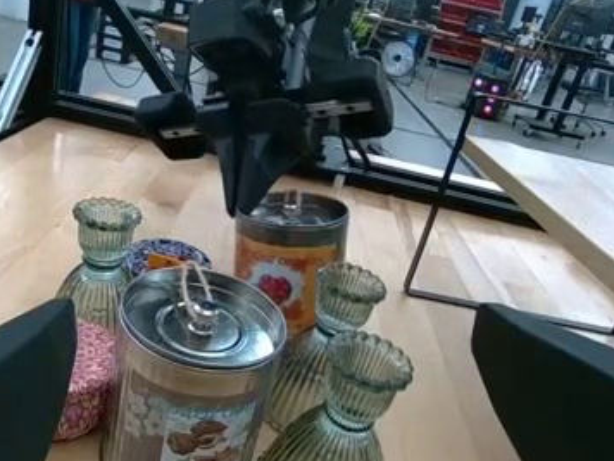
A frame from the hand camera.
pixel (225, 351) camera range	22.0 cm
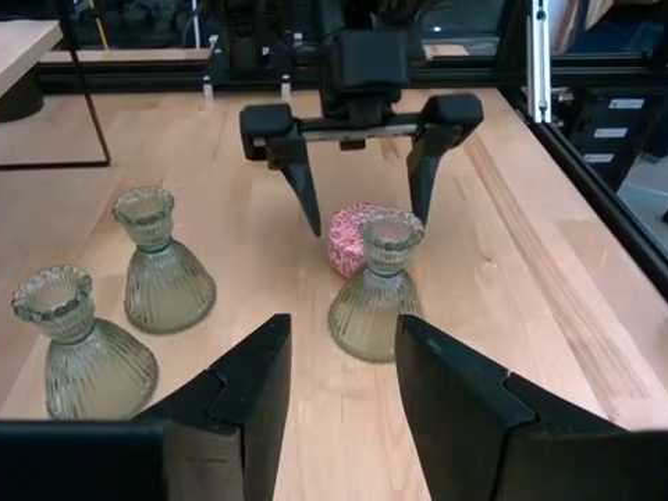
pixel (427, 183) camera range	36.8 cm
